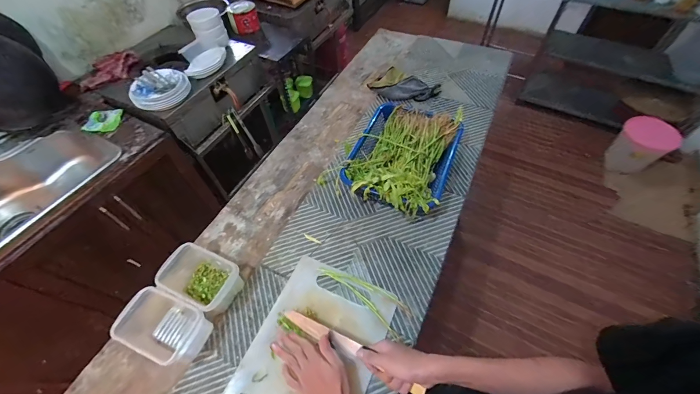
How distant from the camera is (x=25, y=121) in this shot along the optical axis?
1.097 metres

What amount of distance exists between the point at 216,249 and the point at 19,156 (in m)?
1.082

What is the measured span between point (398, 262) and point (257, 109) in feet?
4.700

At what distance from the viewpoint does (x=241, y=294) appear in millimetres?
682

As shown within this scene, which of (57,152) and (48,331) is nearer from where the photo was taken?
(48,331)

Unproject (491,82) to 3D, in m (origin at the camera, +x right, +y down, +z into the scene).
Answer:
(0.539, -0.437, 1.117)

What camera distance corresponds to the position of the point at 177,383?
0.595m

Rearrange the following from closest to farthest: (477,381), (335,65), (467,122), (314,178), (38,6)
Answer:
(477,381)
(314,178)
(467,122)
(38,6)
(335,65)

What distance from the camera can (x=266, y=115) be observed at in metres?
1.748

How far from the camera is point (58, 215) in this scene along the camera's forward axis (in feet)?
3.268

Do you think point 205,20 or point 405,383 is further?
point 205,20

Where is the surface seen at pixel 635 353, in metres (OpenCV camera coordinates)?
(0.345, 0.189, 0.356)

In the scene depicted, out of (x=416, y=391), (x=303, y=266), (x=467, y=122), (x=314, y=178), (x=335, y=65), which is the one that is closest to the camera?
(x=416, y=391)

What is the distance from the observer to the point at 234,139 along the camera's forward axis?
1.452m

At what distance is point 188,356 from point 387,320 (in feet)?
1.386

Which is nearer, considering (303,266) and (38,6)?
(303,266)

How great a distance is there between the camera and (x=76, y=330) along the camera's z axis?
113.4 centimetres

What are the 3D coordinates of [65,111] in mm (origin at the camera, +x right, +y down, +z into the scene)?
(-1144, -342, 1182)

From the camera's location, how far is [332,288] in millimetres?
677

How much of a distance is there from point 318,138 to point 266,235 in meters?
0.374

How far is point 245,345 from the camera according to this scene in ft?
2.032

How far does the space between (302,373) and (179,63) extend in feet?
4.968

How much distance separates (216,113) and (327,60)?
1015 millimetres
